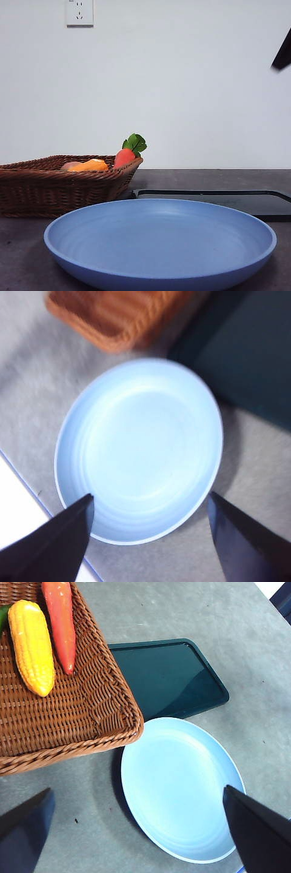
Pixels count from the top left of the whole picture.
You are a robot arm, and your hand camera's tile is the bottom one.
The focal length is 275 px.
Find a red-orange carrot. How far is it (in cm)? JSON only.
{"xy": [60, 621], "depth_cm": 37.9}
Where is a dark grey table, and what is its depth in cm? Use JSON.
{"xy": [184, 618], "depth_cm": 64.2}
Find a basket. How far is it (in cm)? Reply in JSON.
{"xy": [63, 712], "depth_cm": 35.7}
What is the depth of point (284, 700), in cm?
65.8
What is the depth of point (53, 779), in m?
0.321
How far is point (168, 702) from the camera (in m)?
0.467
